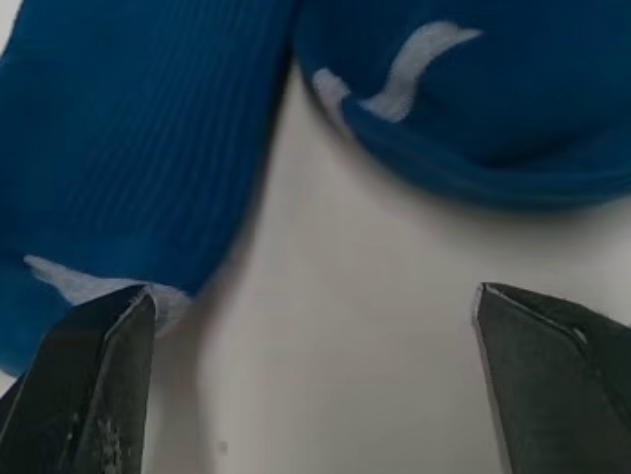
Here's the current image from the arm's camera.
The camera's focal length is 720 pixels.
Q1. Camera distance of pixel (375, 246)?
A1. 117 mm

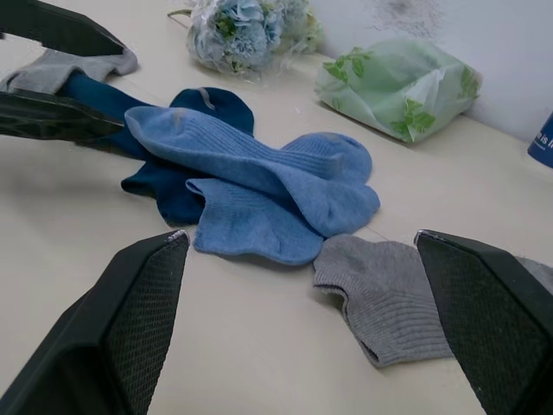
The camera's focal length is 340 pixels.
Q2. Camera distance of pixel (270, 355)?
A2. 170 mm

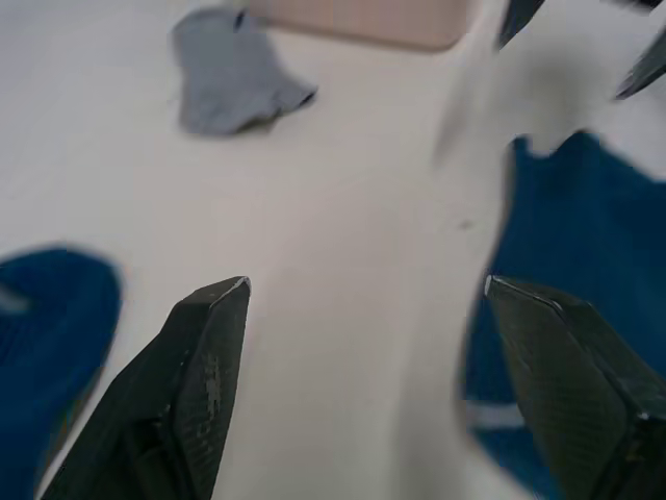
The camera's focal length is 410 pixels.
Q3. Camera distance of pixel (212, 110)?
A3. 280 mm

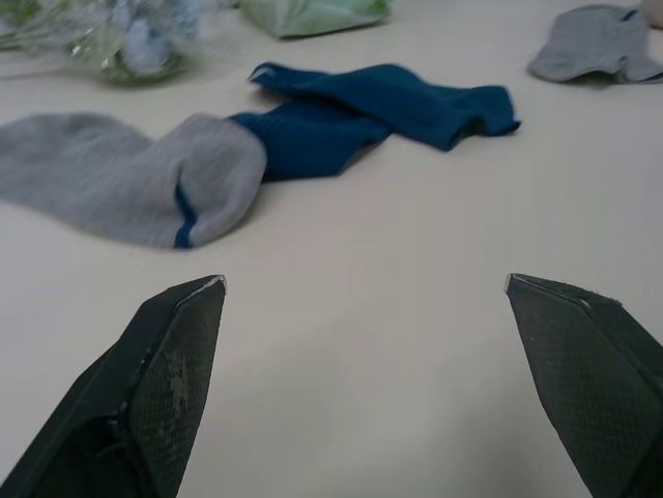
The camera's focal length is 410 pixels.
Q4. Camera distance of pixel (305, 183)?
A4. 230 mm

